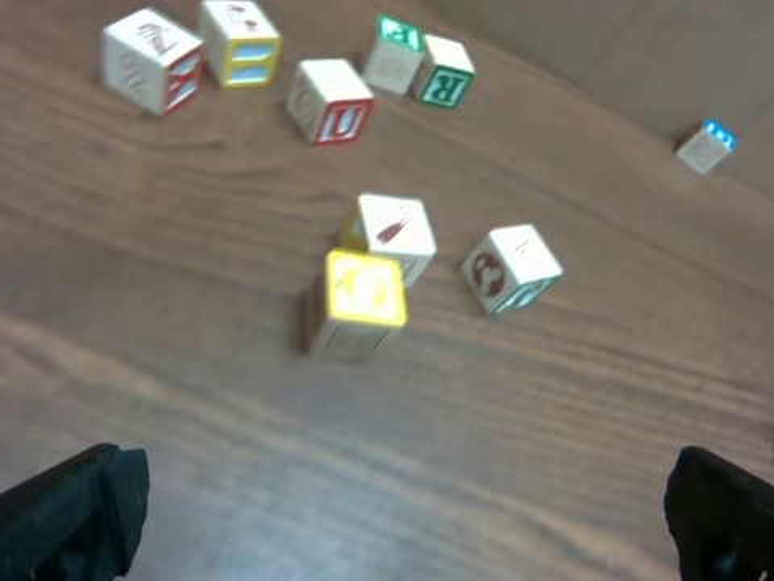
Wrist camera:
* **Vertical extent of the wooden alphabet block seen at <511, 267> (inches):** 1.2
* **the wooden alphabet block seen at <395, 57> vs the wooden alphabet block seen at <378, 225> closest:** wooden alphabet block seen at <378, 225>
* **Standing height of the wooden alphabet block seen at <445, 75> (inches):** 1.2
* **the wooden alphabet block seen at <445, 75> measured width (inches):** 1.3
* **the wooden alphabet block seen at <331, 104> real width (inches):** 1.8
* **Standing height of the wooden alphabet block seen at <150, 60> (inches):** 1.2
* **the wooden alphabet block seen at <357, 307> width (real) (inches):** 1.5
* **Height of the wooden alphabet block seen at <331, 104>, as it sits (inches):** 1.2
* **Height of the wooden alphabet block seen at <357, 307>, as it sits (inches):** 1.2
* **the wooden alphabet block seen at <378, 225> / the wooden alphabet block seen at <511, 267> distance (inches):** 2.6
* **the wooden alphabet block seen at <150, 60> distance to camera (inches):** 8.8
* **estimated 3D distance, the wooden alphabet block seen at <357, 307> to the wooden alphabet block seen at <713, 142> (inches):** 15.6
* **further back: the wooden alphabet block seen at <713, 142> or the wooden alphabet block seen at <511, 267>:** wooden alphabet block seen at <713, 142>
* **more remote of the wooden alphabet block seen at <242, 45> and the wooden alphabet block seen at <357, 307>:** wooden alphabet block seen at <242, 45>
